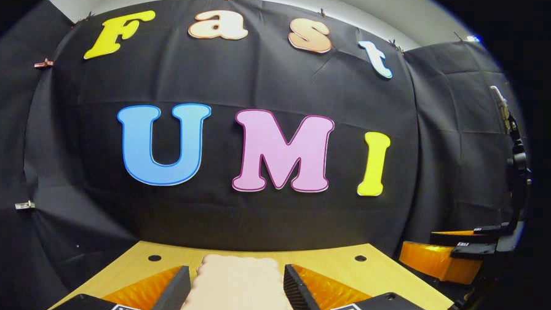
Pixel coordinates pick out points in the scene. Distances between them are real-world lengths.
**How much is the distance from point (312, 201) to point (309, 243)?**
0.222 m

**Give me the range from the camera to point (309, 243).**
0.758 m

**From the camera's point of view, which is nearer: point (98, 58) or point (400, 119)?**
point (98, 58)

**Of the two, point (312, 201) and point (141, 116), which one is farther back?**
point (312, 201)

